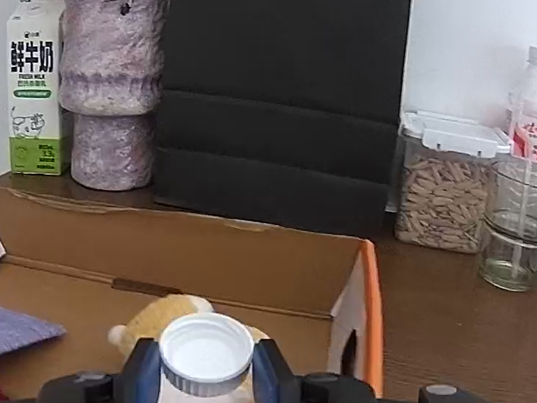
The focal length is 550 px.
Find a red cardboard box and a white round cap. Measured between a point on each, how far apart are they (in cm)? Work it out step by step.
Red cardboard box: at (84, 267), depth ~ 44.9 cm
White round cap: at (207, 351), depth ~ 13.5 cm
Gap across the image ~ 10.2 cm
Depth gap = 44.9 - 13.5 = 31.4 cm
Straight-line distance = sqrt(gap across the image**2 + depth gap**2) = sqrt(10.2**2 + 31.4**2) = 33.0 cm
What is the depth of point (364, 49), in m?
0.49
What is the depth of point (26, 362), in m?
0.34
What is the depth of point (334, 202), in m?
0.56
